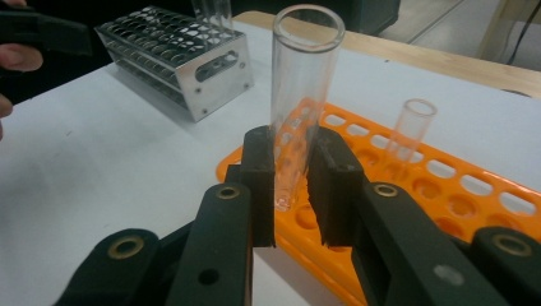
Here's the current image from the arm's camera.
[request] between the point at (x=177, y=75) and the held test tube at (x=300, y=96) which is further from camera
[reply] the point at (x=177, y=75)
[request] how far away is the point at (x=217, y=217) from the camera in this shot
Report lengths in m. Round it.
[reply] 0.06 m
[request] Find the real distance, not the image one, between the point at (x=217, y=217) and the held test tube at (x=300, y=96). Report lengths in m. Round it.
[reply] 0.04 m
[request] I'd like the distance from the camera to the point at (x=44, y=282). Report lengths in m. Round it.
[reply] 0.22 m
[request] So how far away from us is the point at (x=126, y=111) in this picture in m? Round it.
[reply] 0.38 m
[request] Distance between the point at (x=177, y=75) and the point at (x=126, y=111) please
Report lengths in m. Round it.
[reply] 0.13 m
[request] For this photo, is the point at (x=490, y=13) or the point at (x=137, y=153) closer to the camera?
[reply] the point at (x=137, y=153)
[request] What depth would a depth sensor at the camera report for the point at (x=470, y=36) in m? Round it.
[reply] 1.79 m
